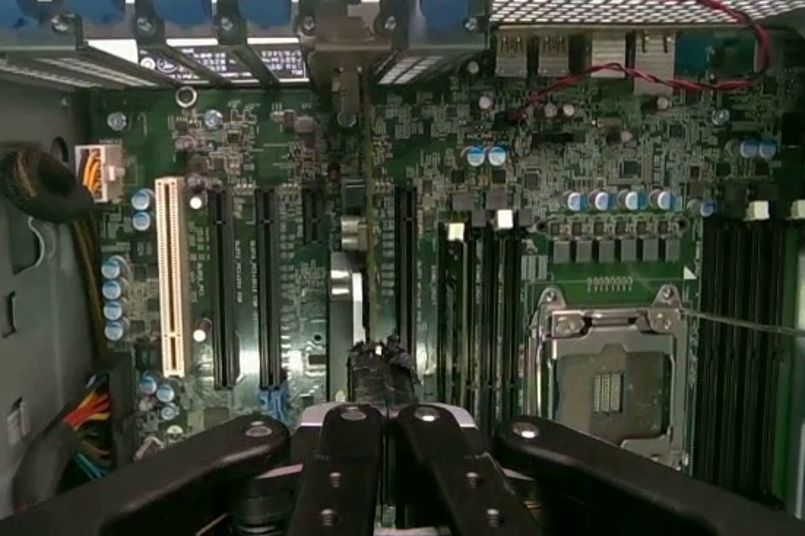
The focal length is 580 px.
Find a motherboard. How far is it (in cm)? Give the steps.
Pixel: (542, 247)
Edge pixels: (102, 240), (785, 258)
Span in pixels = sqrt((785 - 102)^2 + (258 - 240)^2) = 683 px
Real span ≈ 31.6 cm
Distance = focal length * real span / span in pixels = 580 * 31.6 / 683 = 26.8 cm
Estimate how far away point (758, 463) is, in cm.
27.5
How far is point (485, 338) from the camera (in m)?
0.27
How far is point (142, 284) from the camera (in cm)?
25.8
